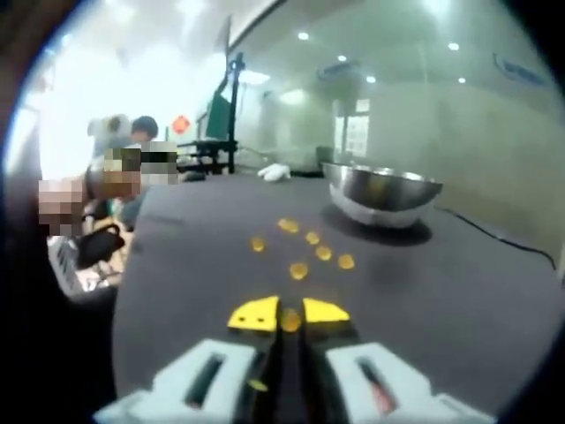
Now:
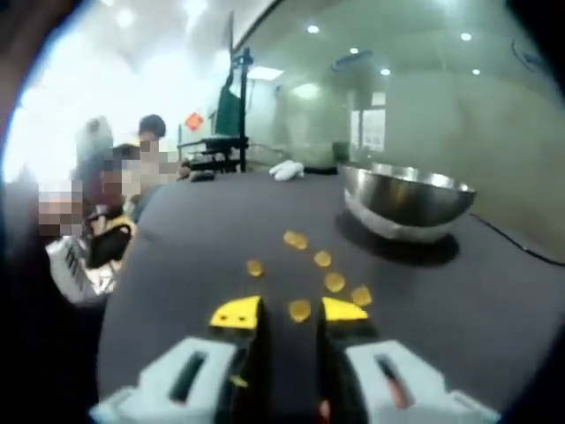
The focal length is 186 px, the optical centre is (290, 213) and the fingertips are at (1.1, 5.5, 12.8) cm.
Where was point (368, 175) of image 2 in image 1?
[350, 170]
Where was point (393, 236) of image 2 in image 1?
[369, 220]
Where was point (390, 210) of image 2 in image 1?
[367, 199]
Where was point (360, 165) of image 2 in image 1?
[343, 164]
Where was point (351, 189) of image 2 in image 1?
[335, 183]
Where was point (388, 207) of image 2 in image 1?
[366, 196]
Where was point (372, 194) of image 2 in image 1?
[353, 186]
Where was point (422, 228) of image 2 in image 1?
[394, 212]
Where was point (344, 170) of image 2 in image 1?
[329, 167]
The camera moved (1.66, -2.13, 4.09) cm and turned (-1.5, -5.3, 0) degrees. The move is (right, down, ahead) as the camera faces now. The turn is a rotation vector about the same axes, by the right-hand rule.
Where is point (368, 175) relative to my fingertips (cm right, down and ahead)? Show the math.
In image 1: (350, 170)
Lens distortion: small
With the camera's turn undone = (350, 170) rotated by (1.5, 5.3, 0) degrees = (370, 163)
Shift in y = 163 - 175 = -12 px
Pixels from centre = 163 - 213 = -50 px
Depth = (focal length · move down - pixels from centre · move ahead) / shift = (186 · (-2.13) - (-50) · 4.09) / (-12) = (-396.18 - (-204.5)) / (-12) = -191.68 / (-12) = 16.0 cm
Right of the camera ≈ 7.3 cm
Down from the camera ≈ -3.6 cm
Offset = (right, down, depth) - fingertips = (7.3, -3.6, 16.0) - (1.1, 5.5, 12.8) = (6.2, -9.1, 3.2) cm
Would the fingertips close on that exact spot? no
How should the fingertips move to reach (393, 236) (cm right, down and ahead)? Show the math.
In image 1: (369, 220)
Lens distortion: too large to triangulate
Depth by eye ≈ 18.5 cm
Right of the camera ≈ 11.5 cm
Down from the camera ≈ 2.5 cm
Offset = (right, down, depth) - fingertips = (11.5, 2.5, 18.5) - (1.1, 5.5, 12.8) = (10.4, -3.0, 5.7) cm
Would the fingertips close on that exact spot? no
